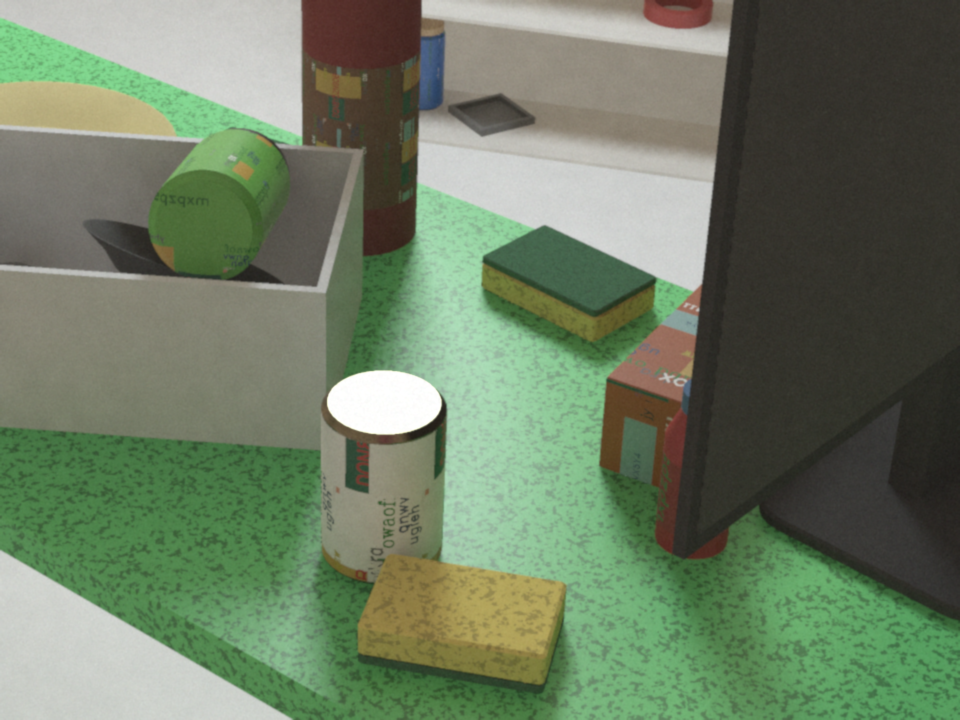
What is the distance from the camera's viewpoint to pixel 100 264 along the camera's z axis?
5.038 feet

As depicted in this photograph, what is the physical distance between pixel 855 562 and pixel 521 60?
2.51 m

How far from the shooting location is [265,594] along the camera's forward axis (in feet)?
4.08

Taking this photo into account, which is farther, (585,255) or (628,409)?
(585,255)

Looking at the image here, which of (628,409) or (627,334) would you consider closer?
(628,409)

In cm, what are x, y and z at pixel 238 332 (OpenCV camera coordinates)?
(-15.3, -1.7, 132.8)

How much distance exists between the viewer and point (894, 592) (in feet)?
4.17

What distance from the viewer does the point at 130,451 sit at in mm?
1363

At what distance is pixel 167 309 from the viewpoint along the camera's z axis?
1323mm

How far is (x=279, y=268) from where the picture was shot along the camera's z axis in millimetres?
1526

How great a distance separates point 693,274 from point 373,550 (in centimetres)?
189.8

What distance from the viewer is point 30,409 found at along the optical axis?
1372 millimetres

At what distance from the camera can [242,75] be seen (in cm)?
360.2

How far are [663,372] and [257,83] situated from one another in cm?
234.3

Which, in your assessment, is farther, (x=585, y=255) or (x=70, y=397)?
(x=585, y=255)

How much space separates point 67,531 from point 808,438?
1.512ft

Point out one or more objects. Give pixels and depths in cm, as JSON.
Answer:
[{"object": "can", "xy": [381, 472], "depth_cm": 120.7}]

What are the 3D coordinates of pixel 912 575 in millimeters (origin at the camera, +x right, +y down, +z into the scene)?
(262, 130, 1268)
